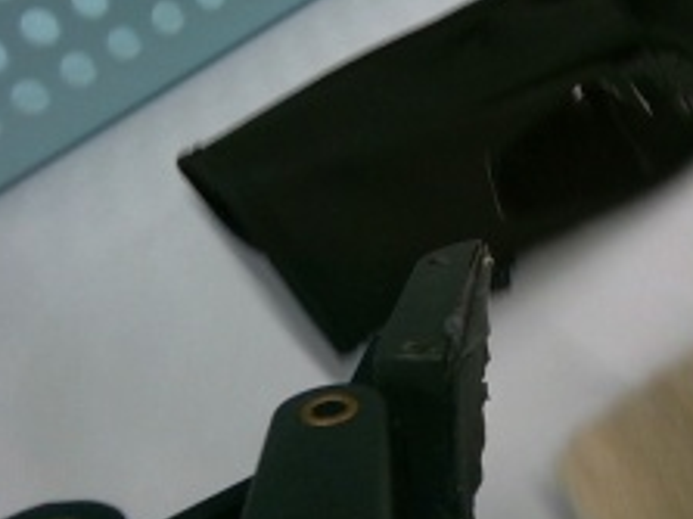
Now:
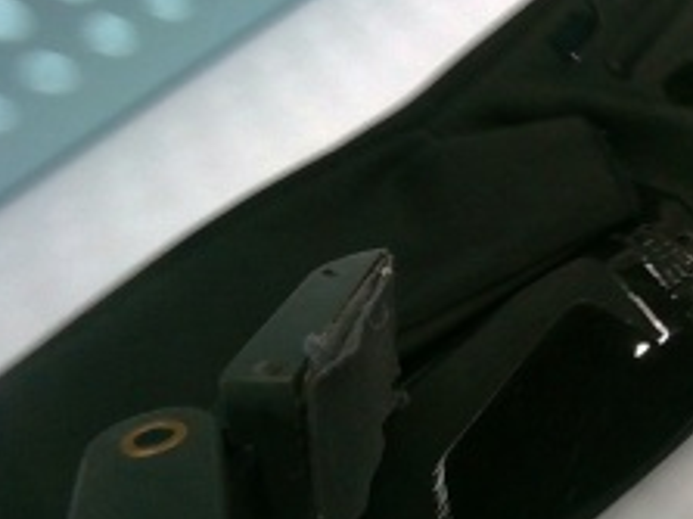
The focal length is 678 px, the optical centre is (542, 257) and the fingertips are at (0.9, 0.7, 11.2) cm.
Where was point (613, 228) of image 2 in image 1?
[624, 50]
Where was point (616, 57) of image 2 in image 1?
out of view
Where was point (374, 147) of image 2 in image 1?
[466, 19]
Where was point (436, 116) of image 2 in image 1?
[509, 0]
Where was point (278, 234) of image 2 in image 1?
[398, 66]
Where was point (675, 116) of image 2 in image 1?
out of view
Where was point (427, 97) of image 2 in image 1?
out of view
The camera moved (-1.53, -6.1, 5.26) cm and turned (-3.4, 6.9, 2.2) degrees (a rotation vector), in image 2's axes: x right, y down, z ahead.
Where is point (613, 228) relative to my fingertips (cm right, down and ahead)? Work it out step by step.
In image 1: (624, 50)
Lens distortion: small
With the camera's turn undone = (624, 50) rotated by (3.4, -6.9, -2.2) degrees = (534, 5)
Disparity in y = 5 - 228 = -223 px
Pixels from centre = 5 - 257 = -252 px
Depth = (focal length * move down - pixels from centre * move ahead) / disparity = (678 * (-6.1) - (-252) * 5.26) / (-223) = (-4135.8 - (-1325.52)) / (-223) = -2810.28 / (-223) = 12.6 cm
Right of the camera = (x - centre x) * depth / focal length = (613 - 542) * 12.6 / 678 = 1.3 cm
Down from the camera = (y - centre y) * depth / focal length = (228 - 257) * 12.6 / 678 = -0.5 cm
Offset = (right, down, depth) - fingertips = (1.3, -0.5, 12.6) - (0.9, 0.7, 11.2) = (0.4, -1.2, 1.4) cm
If I closed now, would that point be between the fingertips? no
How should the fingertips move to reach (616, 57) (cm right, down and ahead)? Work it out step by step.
In image 1: out of view, so can't triangulate
Estimated depth: about 15.2 cm
Right of the camera = (x - centre x) * depth / focal length = (616 - 542) * 15.2 / 678 = 1.7 cm
Down from the camera = (y - centre y) * depth / focal length = (57 - 257) * 15.2 / 678 = -4.5 cm
Offset = (right, down, depth) - fingertips = (1.7, -4.5, 15.2) - (0.9, 0.7, 11.2) = (0.8, -5.2, 4.0) cm
If I closed now, would that point be between the fingertips? no
